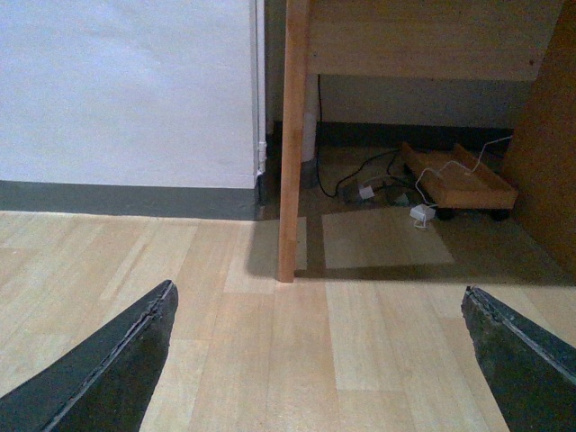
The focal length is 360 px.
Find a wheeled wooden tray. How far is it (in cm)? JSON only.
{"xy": [459, 188], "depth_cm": 114.6}
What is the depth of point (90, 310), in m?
0.791
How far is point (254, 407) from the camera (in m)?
0.621
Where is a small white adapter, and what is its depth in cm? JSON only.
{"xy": [423, 213], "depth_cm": 114.0}
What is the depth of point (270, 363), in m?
0.697
